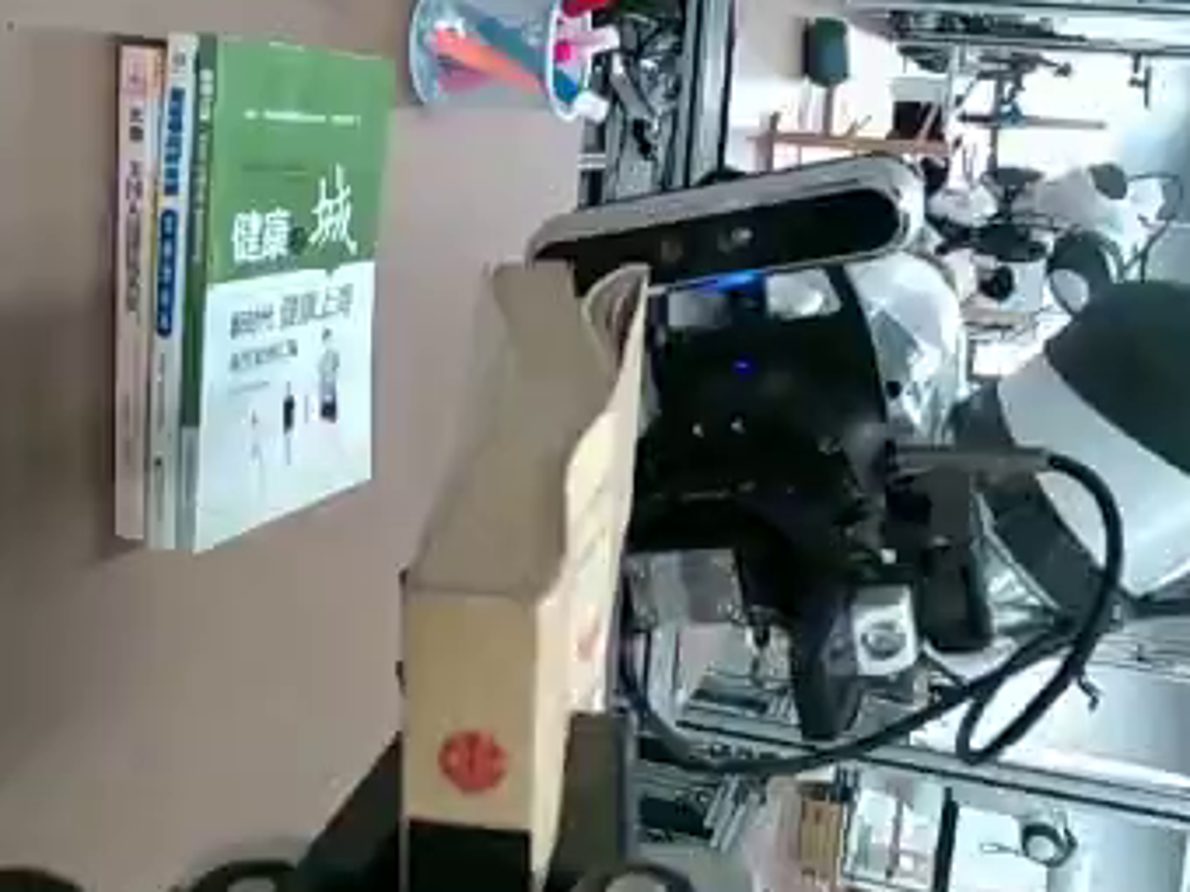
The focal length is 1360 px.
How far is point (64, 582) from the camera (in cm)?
60.4
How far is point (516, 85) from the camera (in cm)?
87.9
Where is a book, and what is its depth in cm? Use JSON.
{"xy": [292, 124], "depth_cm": 66.3}
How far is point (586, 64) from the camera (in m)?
0.88
